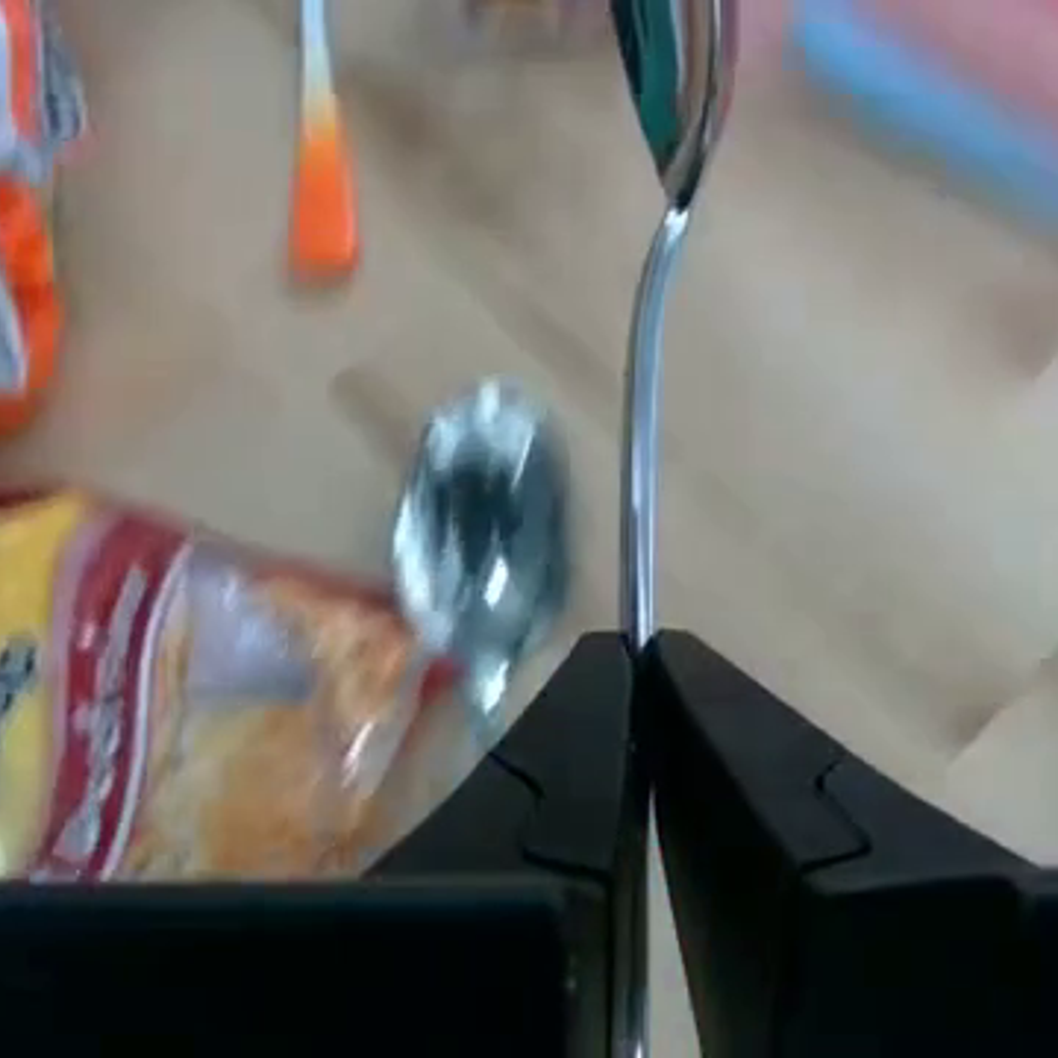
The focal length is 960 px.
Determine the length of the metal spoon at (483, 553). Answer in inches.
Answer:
close to 2.8 in
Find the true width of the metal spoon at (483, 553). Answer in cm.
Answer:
Probably around 3.6 cm.
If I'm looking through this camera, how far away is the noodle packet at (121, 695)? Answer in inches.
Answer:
Maybe 6.8 in.
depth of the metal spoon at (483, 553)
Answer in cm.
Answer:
Maybe 19.8 cm.
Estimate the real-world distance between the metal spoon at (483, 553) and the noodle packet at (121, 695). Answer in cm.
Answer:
That's roughly 7.2 cm.
